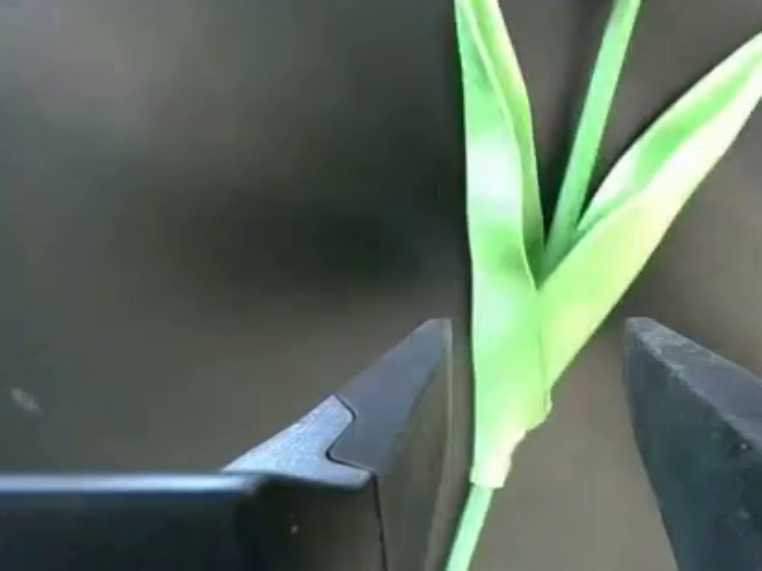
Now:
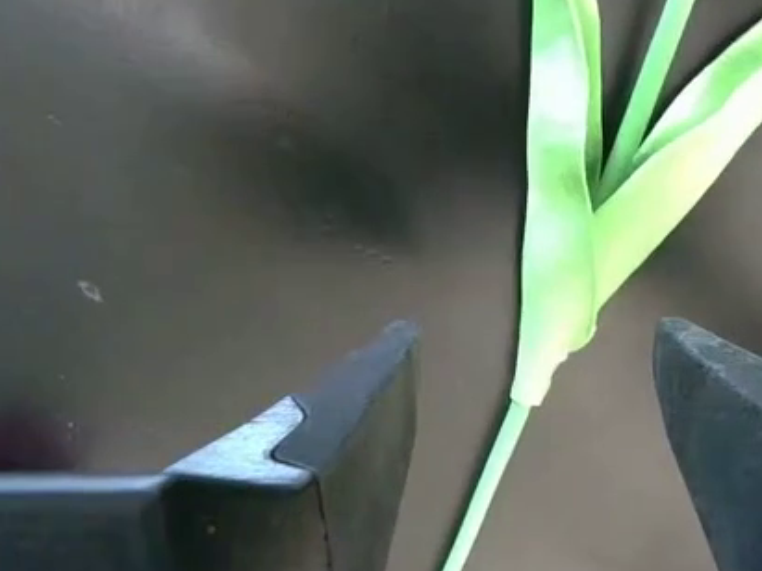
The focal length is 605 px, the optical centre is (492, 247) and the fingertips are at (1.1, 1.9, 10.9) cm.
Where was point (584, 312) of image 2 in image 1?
[538, 389]
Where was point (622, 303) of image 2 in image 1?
[575, 377]
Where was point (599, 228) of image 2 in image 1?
[544, 306]
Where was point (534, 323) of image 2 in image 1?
[489, 403]
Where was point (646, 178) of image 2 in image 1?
[585, 255]
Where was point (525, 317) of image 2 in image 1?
[479, 401]
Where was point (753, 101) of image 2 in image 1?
[683, 172]
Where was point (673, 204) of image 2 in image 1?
[616, 278]
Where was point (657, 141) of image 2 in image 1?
[593, 217]
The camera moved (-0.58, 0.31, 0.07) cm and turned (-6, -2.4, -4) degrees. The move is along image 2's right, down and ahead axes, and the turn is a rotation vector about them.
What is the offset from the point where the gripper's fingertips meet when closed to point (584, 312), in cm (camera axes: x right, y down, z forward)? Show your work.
Match in image 1: (538, 389)
Lens distortion: small
Without the rotation = (538, 389) rotated by (6, 2.4, 4) degrees = (555, 328)
Shift in x = 555 − 584 = -29 px
Pixels from centre = 555 − 492 = 63 px
Depth = (focal length × move right − pixels from centre × move ahead) ÷ shift = (605 × (-0.58) − 63 × 0.07) ÷ (-29) = (-350.9 − 4.41) ÷ (-29) = -355.31 ÷ (-29) = 12.3 cm
Right of the camera = (x − centre x) × depth ÷ focal length = (584 − 492) × 12.3 ÷ 605 = 1.9 cm
Down from the camera = (y − centre y) × depth ÷ focal length = (312 − 247) × 12.3 ÷ 605 = 1.3 cm
Offset = (right, down, depth) − fingertips = (1.9, 1.3, 12.3) − (1.1, 1.9, 10.9) = (0.8, -0.6, 1.4) cm
Between the fingers? maybe
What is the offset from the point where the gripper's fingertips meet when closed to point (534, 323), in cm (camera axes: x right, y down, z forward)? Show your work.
Match in image 1: (489, 403)
Lens distortion: small
Without the rotation = (489, 403) rotated by (6, 2.4, 4) degrees = (506, 337)
Shift in x = 506 − 534 = -28 px
Pixels from centre = 506 − 492 = 14 px
Depth = (focal length × move right − pixels from centre × move ahead) ÷ shift = (605 × (-0.58) − 14 × 0.07) ÷ (-28) = (-350.9 − 0.98) ÷ (-28) = -351.88 ÷ (-28) = 12.6 cm
Right of the camera = (x − centre x) × depth ÷ focal length = (534 − 492) × 12.6 ÷ 605 = 0.9 cm
Down from the camera = (y − centre y) × depth ÷ focal length = (323 − 247) × 12.6 ÷ 605 = 1.6 cm
Offset = (right, down, depth) − fingertips = (0.9, 1.6, 12.6) − (1.1, 1.9, 10.9) = (-0.2, -0.3, 1.7) cm
Between the fingers? no
